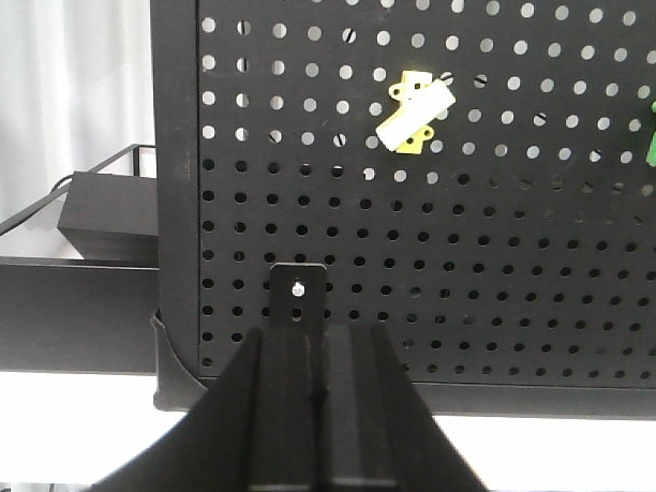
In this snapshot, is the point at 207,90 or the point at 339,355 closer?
the point at 339,355

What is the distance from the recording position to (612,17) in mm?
241

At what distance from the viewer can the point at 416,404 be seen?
8.7 centimetres

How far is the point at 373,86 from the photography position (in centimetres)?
24.6

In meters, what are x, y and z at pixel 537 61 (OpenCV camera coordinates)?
(0.097, -0.086, 0.246)

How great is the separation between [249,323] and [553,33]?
206 millimetres

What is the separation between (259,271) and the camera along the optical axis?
0.277m

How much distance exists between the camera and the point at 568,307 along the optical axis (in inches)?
11.63

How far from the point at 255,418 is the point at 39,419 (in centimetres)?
27.4

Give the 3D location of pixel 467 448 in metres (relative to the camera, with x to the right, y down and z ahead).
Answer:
(0.079, 0.115, 0.308)

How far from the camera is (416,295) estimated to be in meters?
0.289

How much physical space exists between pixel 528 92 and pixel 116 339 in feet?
0.874

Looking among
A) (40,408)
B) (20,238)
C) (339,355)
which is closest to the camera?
(339,355)

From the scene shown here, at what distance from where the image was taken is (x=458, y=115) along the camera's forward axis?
0.829 feet

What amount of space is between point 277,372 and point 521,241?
0.217 metres

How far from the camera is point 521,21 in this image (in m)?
0.239

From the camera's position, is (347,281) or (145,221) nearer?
(347,281)

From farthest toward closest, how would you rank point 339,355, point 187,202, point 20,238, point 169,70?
point 20,238 > point 187,202 > point 169,70 > point 339,355

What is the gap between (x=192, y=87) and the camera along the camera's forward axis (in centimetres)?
23.9

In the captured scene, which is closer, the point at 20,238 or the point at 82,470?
the point at 82,470

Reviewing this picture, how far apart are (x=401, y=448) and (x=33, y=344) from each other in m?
0.309

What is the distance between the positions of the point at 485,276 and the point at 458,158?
6.7 cm

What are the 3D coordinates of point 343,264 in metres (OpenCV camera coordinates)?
(0.008, 0.010, 0.279)
